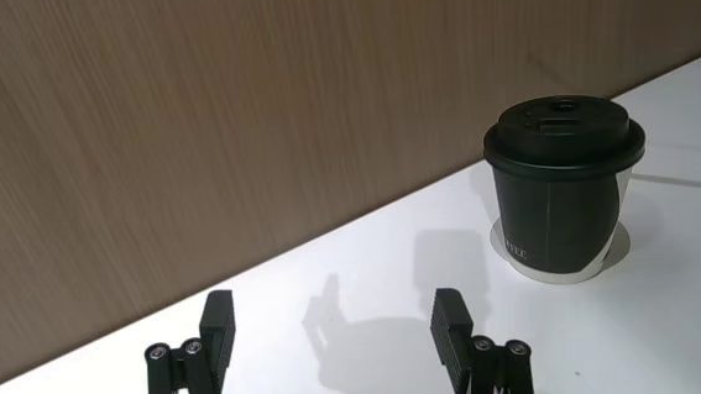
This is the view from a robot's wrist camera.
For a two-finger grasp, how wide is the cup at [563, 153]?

8.4 cm

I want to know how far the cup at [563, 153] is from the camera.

27.1 cm

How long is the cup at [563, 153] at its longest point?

12.0 cm

